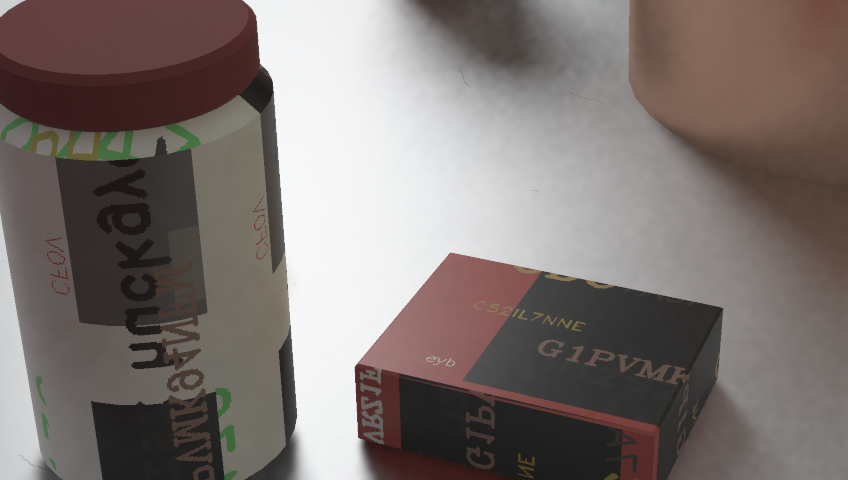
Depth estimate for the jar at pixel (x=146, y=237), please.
40.9 cm
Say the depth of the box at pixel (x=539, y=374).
46.1 cm
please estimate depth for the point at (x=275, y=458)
47.4 cm
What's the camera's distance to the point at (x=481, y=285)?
50.2 cm
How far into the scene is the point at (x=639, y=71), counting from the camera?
66.5 cm
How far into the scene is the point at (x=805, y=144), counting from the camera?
60.5 cm
